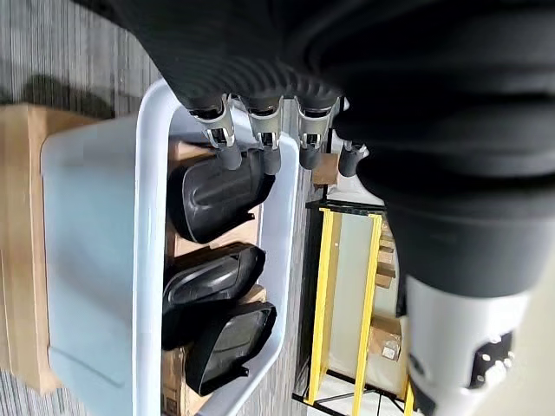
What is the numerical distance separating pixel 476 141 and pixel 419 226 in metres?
0.02

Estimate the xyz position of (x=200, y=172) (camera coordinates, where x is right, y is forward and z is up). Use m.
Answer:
(-0.112, 0.368, 0.070)

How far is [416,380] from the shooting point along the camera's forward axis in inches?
2.85

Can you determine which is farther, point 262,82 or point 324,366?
point 324,366

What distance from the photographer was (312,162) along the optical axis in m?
0.17

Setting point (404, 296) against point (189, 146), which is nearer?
point (404, 296)

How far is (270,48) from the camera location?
0.07 m

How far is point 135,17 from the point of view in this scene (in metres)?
0.06

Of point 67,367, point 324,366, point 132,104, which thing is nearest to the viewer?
point 67,367

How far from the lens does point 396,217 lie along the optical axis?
0.204ft

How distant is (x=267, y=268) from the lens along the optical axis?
23.70 inches

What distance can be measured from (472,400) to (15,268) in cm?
56.1

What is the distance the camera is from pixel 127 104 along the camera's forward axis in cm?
58.2

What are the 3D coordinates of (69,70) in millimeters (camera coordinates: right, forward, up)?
(-378, 478, 272)

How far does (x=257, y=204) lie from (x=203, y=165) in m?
0.15

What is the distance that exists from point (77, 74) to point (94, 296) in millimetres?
417

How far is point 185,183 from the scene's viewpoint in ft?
1.05

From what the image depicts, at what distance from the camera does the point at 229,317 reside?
0.40 m

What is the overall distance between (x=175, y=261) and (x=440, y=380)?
0.36 metres

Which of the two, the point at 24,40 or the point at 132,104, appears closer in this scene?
the point at 24,40

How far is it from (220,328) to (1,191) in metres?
0.38

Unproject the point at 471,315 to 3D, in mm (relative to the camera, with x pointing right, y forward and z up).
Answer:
(39, 57, -19)

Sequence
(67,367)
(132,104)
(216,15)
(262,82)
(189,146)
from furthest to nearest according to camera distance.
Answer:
1. (132,104)
2. (67,367)
3. (189,146)
4. (262,82)
5. (216,15)
